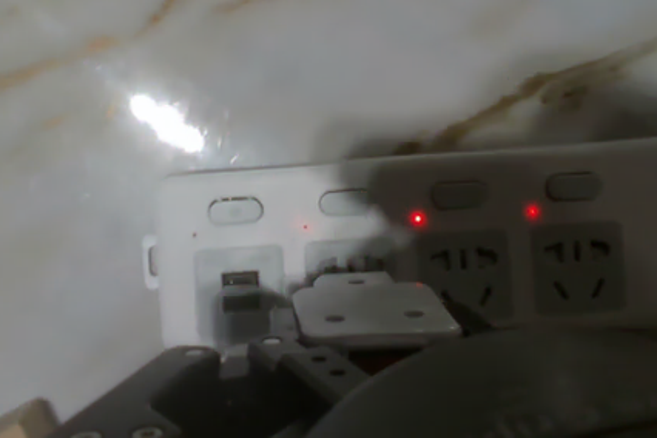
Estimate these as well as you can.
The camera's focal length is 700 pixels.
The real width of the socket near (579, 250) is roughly 1.3 inches.
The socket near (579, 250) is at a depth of 10.3 inches.
